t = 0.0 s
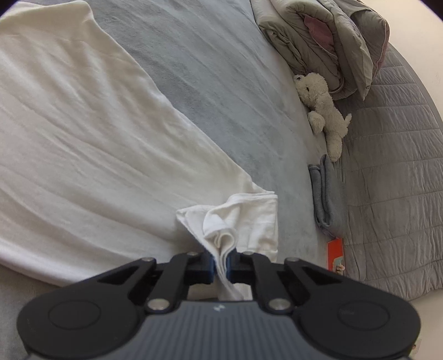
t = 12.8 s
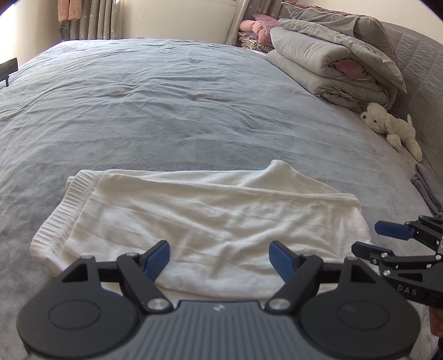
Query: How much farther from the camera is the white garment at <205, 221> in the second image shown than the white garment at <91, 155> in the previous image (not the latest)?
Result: 81mm
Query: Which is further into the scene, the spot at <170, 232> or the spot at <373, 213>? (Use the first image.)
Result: The spot at <373, 213>
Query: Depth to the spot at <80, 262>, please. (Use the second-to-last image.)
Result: Roughly 97mm
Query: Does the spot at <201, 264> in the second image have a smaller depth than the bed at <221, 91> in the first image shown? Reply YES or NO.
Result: YES
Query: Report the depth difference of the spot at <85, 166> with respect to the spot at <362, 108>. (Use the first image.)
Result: Roughly -600mm
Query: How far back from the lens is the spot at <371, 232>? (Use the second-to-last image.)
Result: Roughly 597mm
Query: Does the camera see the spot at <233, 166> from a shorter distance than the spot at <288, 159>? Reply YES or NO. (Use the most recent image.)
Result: YES
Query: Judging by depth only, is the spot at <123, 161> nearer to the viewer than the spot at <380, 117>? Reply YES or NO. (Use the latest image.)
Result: YES
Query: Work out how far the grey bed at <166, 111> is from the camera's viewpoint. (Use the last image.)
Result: Roughly 345mm
